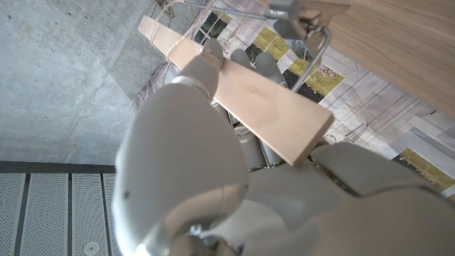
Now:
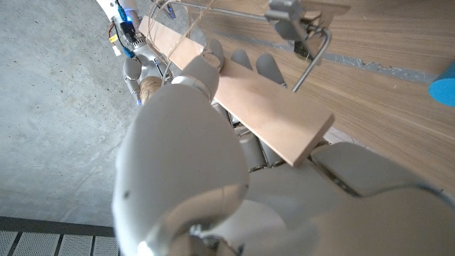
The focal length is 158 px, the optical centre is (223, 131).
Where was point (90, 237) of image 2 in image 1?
[98, 174]
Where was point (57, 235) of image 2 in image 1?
[66, 173]
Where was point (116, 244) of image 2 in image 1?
hidden
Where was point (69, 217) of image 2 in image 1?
[72, 158]
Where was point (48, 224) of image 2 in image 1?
[53, 165]
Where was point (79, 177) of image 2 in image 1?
[69, 121]
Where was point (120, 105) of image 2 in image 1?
[91, 36]
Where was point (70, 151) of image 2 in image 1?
[49, 94]
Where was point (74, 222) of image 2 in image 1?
[78, 163]
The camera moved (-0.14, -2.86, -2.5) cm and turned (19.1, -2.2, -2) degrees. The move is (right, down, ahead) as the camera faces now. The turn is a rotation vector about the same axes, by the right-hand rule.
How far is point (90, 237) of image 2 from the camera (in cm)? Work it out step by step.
Same point in image 1: (98, 174)
Lens distortion: small, but non-square pixels can throw off triangulation
Depth by eye ≈ 119.0 cm
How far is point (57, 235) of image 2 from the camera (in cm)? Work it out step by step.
Same point in image 1: (66, 173)
Lens distortion: small, but non-square pixels can throw off triangulation
Depth by eye ≈ 108.2 cm
